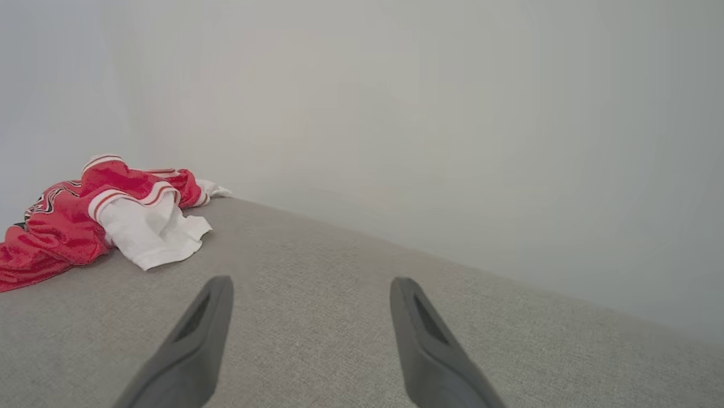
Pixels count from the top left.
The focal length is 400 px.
What depth would a depth sensor at the camera report for the spot at pixel (495, 68)?
The depth is 0.492m.
Where along the depth axis is the spot at pixel (270, 60), counting from the camera?
I'd estimate 0.649m.
Where along the depth axis is the spot at pixel (51, 303), counting from the camera?
About 0.325m.
Could you estimate how far the spot at pixel (678, 93) is from the camera?
0.421m from the camera.
Which is farther from the spot the photo was taken from, the spot at pixel (272, 354) or the spot at pixel (658, 178)?
The spot at pixel (658, 178) is deeper.
